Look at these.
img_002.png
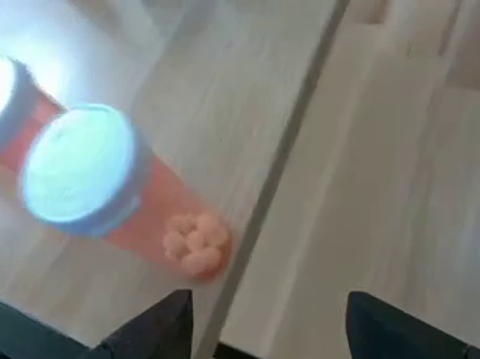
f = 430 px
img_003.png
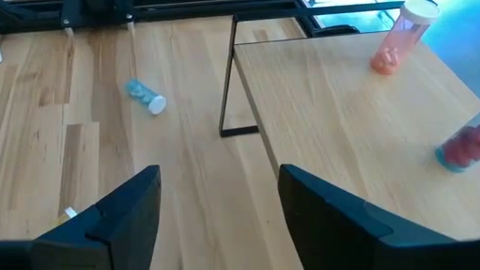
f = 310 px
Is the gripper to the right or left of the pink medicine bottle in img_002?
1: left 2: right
2: right
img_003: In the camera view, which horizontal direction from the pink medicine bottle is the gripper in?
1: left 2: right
1: left
